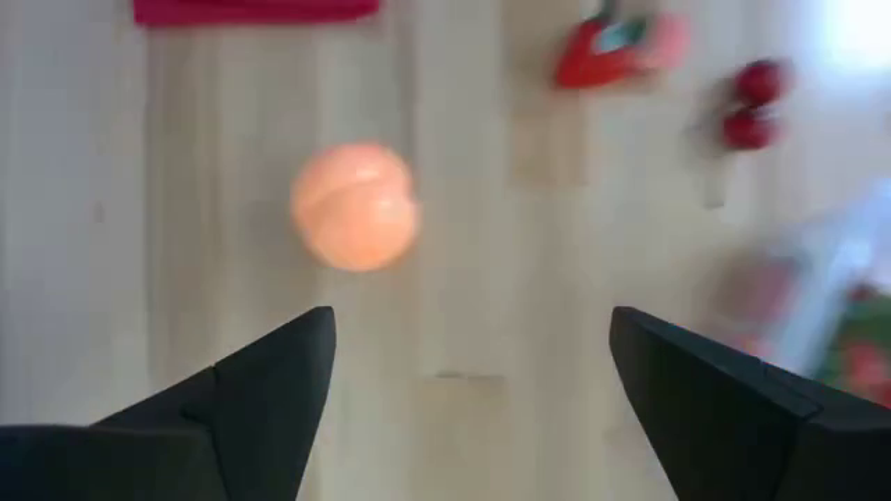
What distance along the pointing axis separates the jaws from the pale orange round fruit located at (355,208) (cm)? Just the number.
10.3
Where does the pale orange round fruit located at (355,208) sit, left or right, with respect to the gripper?
left
As viewed from the wrist camera, by how much is the pale orange round fruit located at (355,208) above or below the gripper's line (cm)?
0.2 up
